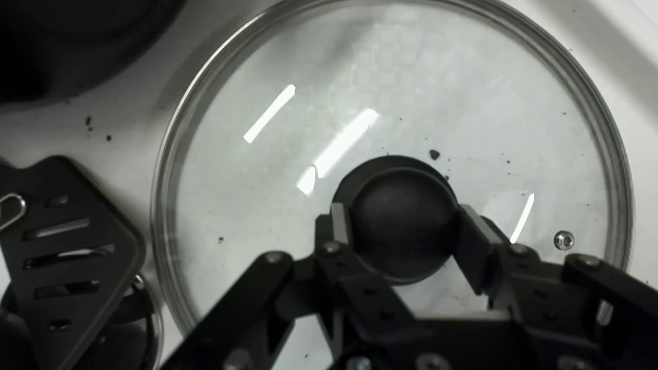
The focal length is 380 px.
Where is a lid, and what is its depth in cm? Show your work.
Position in the image: (346, 82)
Opposite edges: (156, 179), (607, 111)
Apparent size = sqrt((607 - 156)^2 + (179 - 111)^2) = 456 px
True size: about 24.4 cm
Depth = focal length * true size / apparent size = 380 * 24.4 / 456 = 20.3 cm
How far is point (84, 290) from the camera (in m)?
0.200
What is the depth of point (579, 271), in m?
0.114
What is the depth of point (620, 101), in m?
0.203
